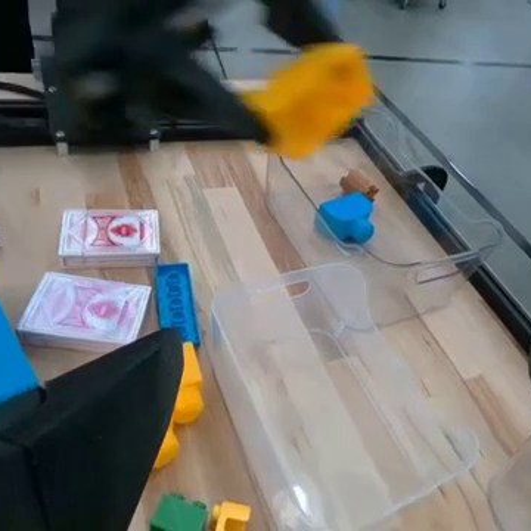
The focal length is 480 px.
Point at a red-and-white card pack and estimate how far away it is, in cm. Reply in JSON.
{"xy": [83, 316], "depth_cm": 40.5}
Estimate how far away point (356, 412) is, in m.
0.423
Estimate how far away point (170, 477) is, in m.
0.348
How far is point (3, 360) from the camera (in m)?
0.348
